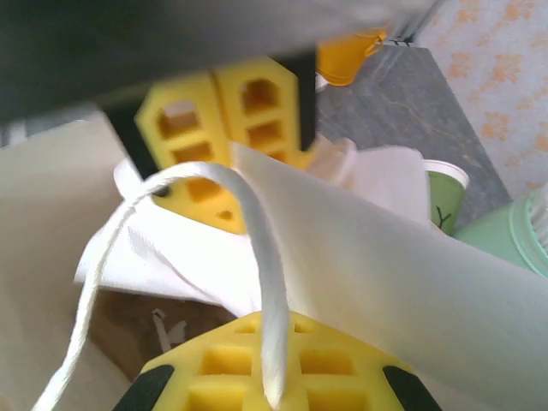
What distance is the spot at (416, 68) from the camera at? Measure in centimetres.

65.4 centimetres

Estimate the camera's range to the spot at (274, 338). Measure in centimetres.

6.3 centimetres

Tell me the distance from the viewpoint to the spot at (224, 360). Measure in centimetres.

7.1 centimetres

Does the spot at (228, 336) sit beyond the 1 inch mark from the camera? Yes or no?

yes

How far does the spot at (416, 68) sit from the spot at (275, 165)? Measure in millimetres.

675 millimetres

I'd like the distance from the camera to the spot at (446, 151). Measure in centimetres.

57.2 centimetres

